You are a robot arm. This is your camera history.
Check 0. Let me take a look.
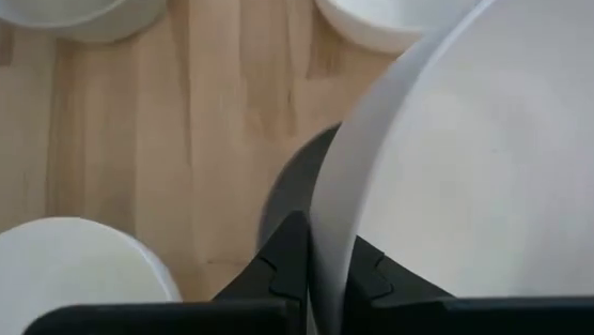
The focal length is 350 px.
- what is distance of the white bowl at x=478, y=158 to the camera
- About 13.1 cm
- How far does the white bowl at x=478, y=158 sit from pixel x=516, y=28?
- About 4.5 cm
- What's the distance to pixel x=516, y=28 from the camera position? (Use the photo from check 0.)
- About 11.0 cm
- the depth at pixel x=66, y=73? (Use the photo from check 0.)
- About 29.8 cm
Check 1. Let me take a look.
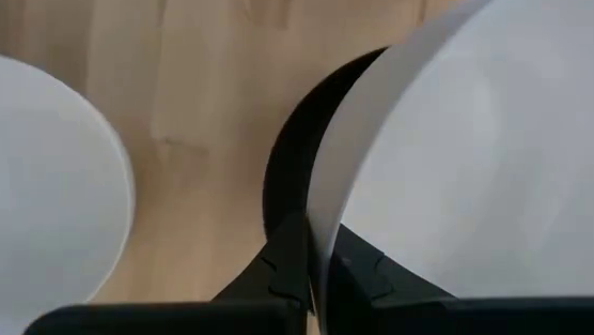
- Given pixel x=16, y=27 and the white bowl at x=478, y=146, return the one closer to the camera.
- The white bowl at x=478, y=146
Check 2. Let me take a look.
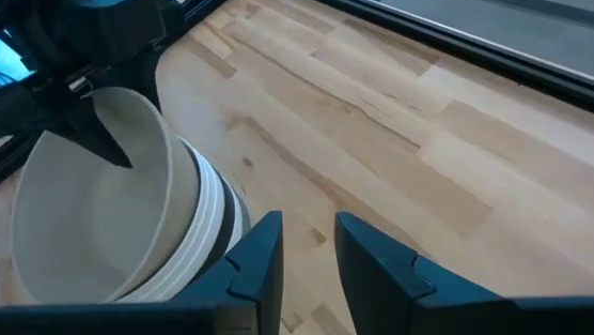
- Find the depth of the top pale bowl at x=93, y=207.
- About 29.0 cm
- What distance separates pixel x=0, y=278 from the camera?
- About 48.7 cm
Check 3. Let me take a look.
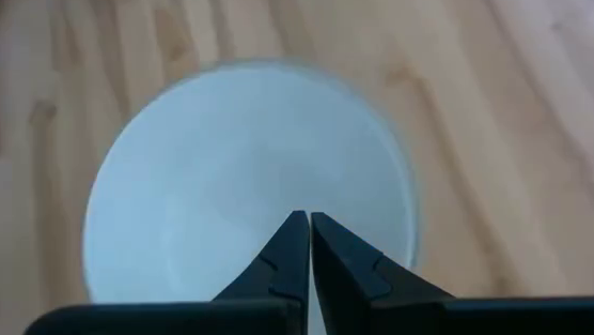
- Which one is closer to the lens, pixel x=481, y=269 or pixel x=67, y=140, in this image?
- Pixel x=481, y=269
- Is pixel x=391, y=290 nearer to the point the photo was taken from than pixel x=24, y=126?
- Yes
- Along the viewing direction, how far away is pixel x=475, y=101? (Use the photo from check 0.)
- About 12.2 cm
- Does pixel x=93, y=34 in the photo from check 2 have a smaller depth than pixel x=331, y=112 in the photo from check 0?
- Yes
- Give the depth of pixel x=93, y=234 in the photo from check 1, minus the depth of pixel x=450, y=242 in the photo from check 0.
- 9.9 cm
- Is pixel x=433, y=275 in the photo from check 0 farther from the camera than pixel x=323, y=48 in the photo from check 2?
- No
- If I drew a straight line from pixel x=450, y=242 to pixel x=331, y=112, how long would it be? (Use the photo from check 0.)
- About 16.7 cm
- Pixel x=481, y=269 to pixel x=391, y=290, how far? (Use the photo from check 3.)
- About 28.7 cm
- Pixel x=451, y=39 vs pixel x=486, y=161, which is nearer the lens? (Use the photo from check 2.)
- Pixel x=486, y=161
